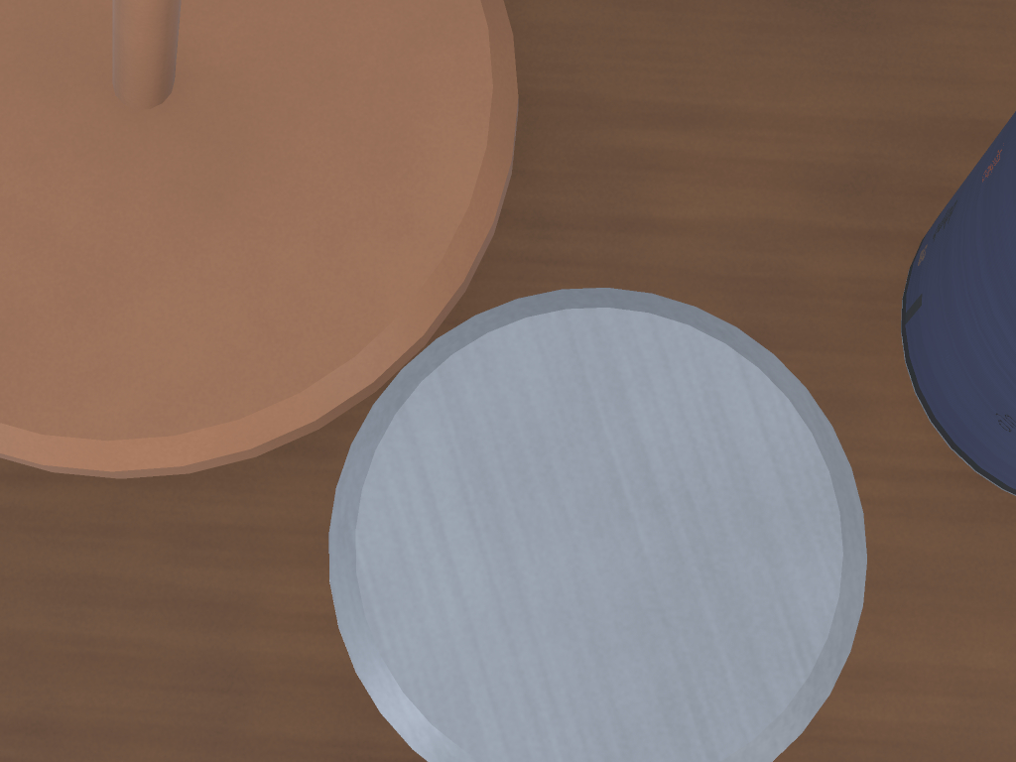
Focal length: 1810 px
- camera range to the can at (597, 540): 0.245 meters
- depth at the spot at (101, 284): 0.349 meters
- depth at the spot at (792, 758): 0.346 meters
- the spot at (569, 694) depth (from camera): 0.240 meters
- the can at (597, 540) distance from the spot at (771, 213): 0.144 meters
- true distance the spot at (792, 758) to the spot at (101, 284): 0.161 meters
- the spot at (569, 694) to the spot at (80, 34) dist: 0.188 meters
